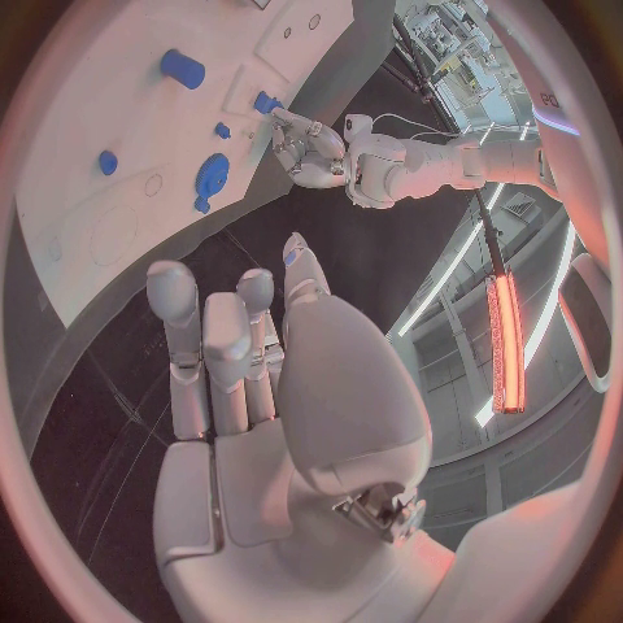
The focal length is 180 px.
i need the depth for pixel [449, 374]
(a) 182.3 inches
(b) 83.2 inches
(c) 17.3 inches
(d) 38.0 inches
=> (b)
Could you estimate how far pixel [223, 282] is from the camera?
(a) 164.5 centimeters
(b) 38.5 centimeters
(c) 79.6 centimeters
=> (c)
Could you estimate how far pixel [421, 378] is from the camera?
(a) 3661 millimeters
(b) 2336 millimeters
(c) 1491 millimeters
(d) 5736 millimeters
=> (b)
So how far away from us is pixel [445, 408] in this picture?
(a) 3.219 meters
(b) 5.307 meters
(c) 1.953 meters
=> (c)
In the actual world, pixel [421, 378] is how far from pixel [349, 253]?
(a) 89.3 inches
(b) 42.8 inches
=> (a)
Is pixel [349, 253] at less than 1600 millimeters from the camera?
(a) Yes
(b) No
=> (a)
